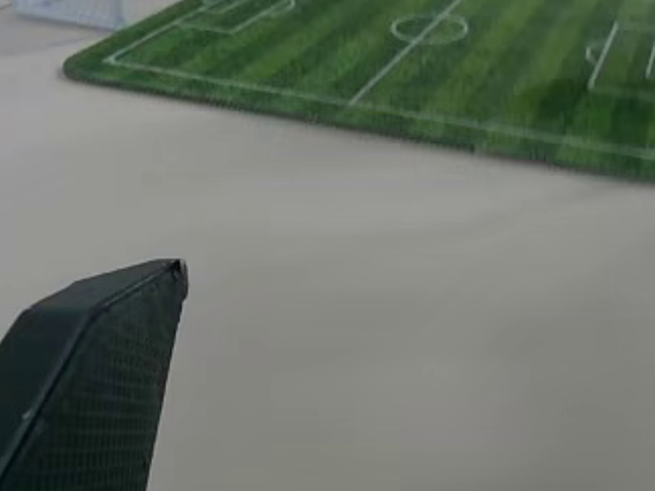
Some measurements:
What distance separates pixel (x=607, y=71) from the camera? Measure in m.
0.294 m
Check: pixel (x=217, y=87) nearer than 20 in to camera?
yes
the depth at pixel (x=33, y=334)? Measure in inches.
3.0 in
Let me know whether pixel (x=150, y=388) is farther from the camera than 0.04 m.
yes
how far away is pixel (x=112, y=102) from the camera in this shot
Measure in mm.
288 mm
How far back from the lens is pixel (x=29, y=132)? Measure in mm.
271 mm
